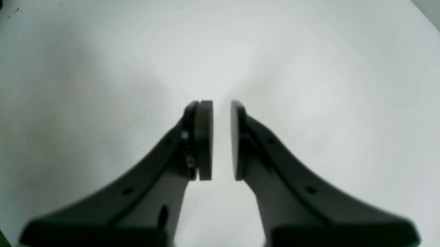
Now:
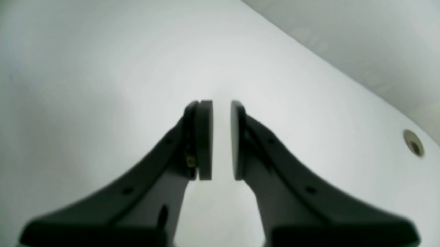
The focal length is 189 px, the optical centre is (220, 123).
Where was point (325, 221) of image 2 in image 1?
on the gripper
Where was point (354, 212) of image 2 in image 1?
on the gripper
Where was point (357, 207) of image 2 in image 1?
on the gripper
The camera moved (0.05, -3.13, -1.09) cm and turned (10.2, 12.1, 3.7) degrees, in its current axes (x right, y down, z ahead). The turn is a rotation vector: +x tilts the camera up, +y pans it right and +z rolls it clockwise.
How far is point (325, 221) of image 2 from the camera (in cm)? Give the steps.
Match in image 1: it moves with the camera, so can't triangulate
Estimated depth ≈ 4.7 cm
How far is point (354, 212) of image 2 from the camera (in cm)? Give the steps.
Match in image 1: it moves with the camera, so can't triangulate
Estimated depth ≈ 4.9 cm
